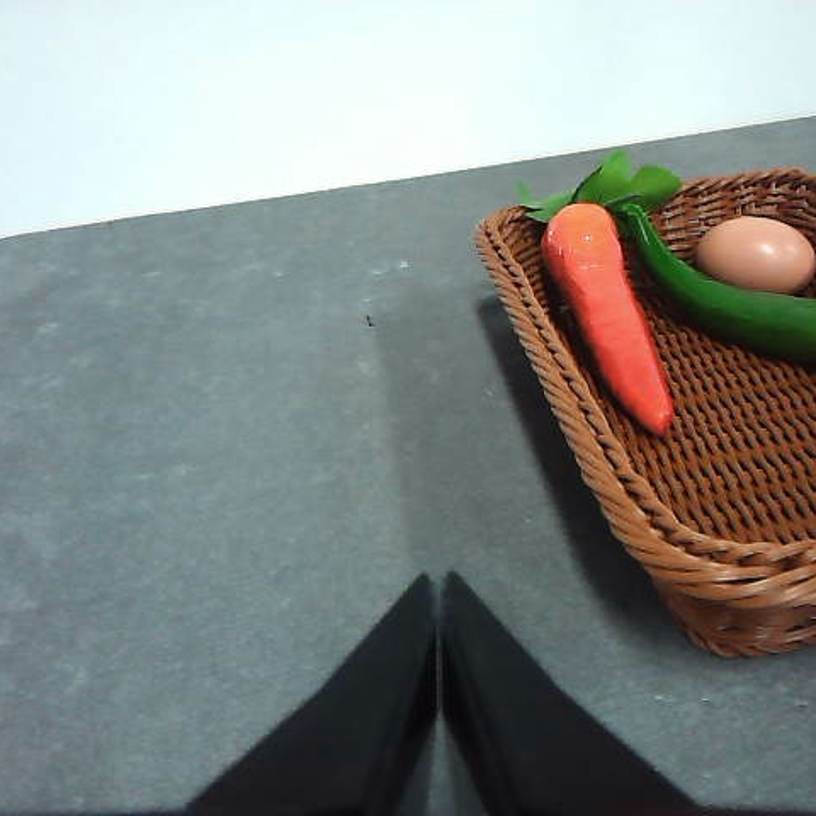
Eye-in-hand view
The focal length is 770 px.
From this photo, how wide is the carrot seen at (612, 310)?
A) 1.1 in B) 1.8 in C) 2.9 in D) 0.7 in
A

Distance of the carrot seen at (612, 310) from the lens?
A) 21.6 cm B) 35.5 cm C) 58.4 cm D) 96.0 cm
B

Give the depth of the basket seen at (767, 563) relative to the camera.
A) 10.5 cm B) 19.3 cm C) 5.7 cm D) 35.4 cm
B

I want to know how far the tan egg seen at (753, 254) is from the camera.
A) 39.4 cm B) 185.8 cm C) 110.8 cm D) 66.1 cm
A

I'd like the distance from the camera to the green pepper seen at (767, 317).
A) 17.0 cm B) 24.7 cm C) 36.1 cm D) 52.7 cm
C

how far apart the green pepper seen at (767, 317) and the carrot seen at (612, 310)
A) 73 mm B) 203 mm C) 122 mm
A

